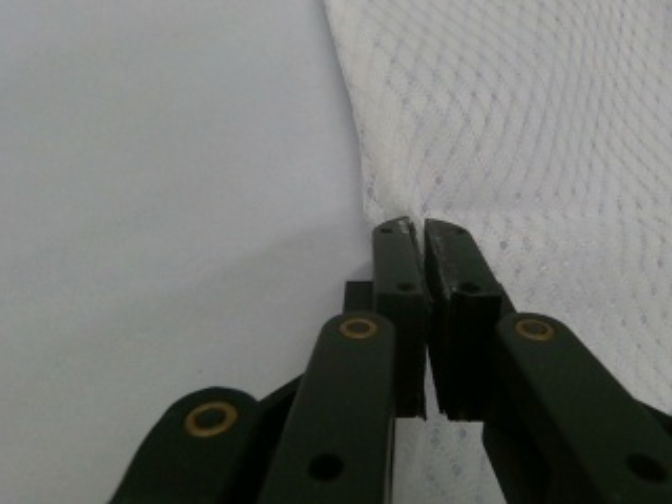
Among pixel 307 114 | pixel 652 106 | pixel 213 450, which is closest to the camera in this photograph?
pixel 213 450

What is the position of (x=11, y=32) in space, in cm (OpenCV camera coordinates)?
(-8.4, -5.7, 12.4)

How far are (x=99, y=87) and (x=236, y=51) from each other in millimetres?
37

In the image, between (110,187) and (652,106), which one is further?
(652,106)

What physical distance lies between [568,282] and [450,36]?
83 mm

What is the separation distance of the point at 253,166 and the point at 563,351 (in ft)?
0.283

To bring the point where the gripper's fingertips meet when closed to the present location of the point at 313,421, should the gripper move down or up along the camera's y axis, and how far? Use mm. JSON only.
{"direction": "down", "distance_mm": 18}

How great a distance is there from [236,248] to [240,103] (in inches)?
1.62

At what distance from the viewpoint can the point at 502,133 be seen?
0.436 ft

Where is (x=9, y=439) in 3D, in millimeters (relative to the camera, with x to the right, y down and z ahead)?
(-66, 38, 97)

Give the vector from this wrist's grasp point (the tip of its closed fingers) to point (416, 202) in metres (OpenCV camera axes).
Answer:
(0.002, -0.015, 0.005)

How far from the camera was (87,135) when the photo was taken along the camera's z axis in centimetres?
11.8

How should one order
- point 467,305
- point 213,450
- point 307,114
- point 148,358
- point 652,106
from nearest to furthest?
point 213,450
point 467,305
point 148,358
point 307,114
point 652,106

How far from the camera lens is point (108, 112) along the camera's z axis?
121 mm

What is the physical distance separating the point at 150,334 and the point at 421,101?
93 mm

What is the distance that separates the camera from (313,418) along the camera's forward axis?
0.056 meters

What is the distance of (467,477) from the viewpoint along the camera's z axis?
0.094 meters

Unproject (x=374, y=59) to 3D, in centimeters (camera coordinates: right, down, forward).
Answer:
(1.1, -5.4, 12.7)

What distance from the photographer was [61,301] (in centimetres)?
10.6

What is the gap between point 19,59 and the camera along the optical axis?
0.401ft

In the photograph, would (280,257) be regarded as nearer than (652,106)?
Yes

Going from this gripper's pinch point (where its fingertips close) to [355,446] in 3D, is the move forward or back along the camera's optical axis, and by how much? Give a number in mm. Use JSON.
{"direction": "back", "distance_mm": 59}

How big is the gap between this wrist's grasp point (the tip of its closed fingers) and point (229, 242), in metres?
0.045

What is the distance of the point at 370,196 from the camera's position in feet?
0.357

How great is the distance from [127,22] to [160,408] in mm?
103

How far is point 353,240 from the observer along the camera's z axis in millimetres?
115
